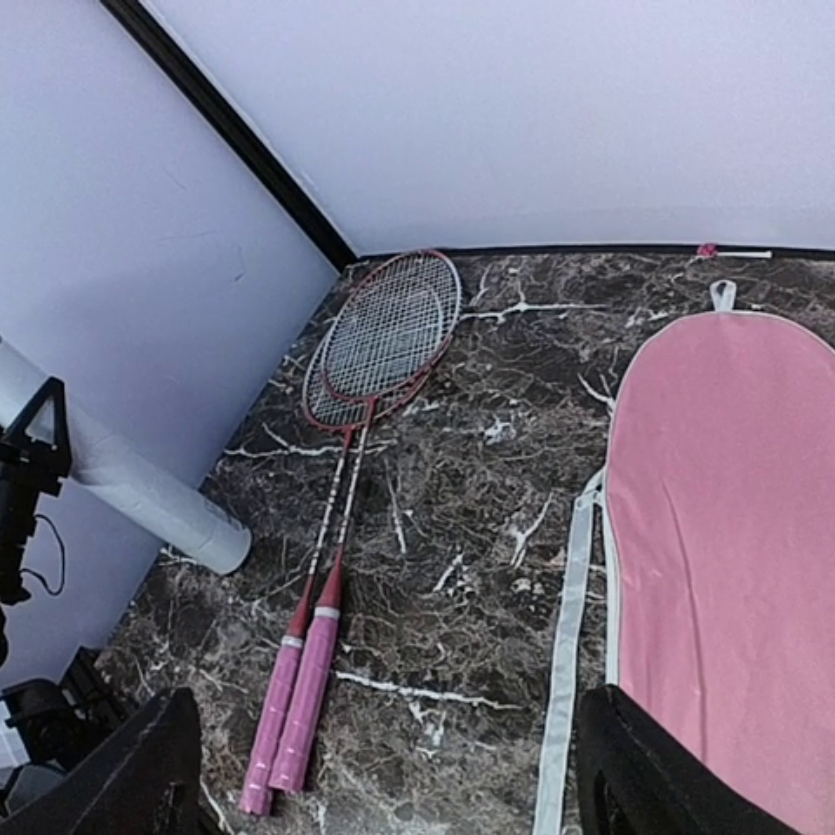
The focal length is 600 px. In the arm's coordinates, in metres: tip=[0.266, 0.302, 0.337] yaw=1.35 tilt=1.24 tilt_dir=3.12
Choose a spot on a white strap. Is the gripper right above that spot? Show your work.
White strap: at (573, 595)
Going straight down, the gripper lands at: (653, 797)
Offset right in the image ≈ -0.033 m
Offset up in the image ≈ 0.161 m
Image right, in the arm's axes = (cos(yaw), sin(yaw)) = (cos(1.35), sin(1.35)) = (0.219, 0.976)
Image up, in the arm's axes = (-sin(yaw), cos(yaw)) = (-0.976, 0.219)
Move = offset right · image right + offset up · image up = -0.033 · (0.219, 0.976) + 0.161 · (-0.976, 0.219) = (-0.164, 0.003) m
New position = tip + move = (0.266, 0.302) + (-0.164, 0.003) = (0.102, 0.305) m
Length of the move = √((-0.164)² + 0.003²) = 0.164 m
Lined up (within 0.02 m)? 0.164 ≥ 0.02, so no
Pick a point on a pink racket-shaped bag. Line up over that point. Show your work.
Pink racket-shaped bag: at (736, 494)
Going straight down, the gripper lands at: (653, 797)
Offset right in the image ≈ 0.107 m
Offset up in the image ≈ 0.190 m
Image right, in the arm's axes = (cos(yaw), sin(yaw)) = (cos(1.35), sin(1.35)) = (0.219, 0.976)
Image up, in the arm's axes = (-sin(yaw), cos(yaw)) = (-0.976, 0.219)
Move = offset right · image right + offset up · image up = 0.107 · (0.219, 0.976) + 0.190 · (-0.976, 0.219) = (-0.162, 0.146) m
New position = tip + move = (0.266, 0.302) + (-0.162, 0.146) = (0.104, 0.448) m
Length of the move = √((-0.162)² + 0.146²) = 0.218 m
Lined up before the move (within 0.02 m)? 0.218 ≥ 0.02, so no
